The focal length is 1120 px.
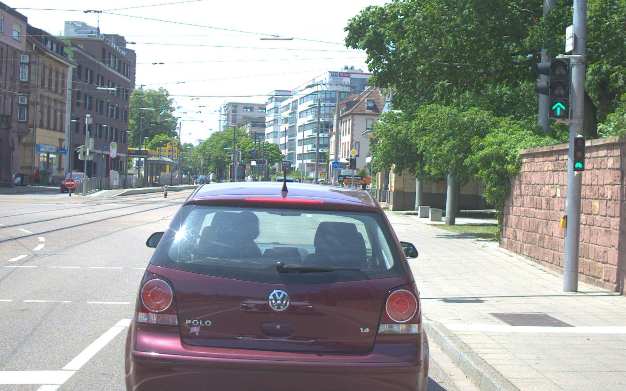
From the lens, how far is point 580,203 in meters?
15.0

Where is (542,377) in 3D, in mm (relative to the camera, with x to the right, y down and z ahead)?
(1702, 1358, 8199)

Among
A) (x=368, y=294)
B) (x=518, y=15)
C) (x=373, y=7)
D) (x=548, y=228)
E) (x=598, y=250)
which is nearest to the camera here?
(x=368, y=294)

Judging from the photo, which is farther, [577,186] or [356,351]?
[577,186]

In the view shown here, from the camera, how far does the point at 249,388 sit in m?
5.47

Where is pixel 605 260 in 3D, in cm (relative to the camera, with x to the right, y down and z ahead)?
(428, 99, 1621)

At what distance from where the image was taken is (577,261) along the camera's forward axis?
17934mm

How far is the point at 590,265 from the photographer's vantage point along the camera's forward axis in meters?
16.8

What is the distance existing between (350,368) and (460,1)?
2122cm

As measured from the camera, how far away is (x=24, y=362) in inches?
342

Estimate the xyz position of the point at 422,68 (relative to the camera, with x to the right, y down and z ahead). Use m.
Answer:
(3.08, -3.35, 30.75)

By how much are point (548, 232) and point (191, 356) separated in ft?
50.3

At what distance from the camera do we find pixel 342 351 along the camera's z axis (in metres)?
5.54

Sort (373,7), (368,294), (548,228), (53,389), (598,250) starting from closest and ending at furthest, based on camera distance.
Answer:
(368,294), (53,389), (598,250), (548,228), (373,7)

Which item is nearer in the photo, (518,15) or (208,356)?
(208,356)

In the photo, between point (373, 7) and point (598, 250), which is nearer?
point (598, 250)

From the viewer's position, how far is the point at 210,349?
5.49 meters

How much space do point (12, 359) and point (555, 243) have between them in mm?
12423

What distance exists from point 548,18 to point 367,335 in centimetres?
2283

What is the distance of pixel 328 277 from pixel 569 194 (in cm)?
1360

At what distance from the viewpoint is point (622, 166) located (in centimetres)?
1551

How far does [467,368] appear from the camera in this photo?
30.4 ft

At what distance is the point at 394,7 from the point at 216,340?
84.5 feet
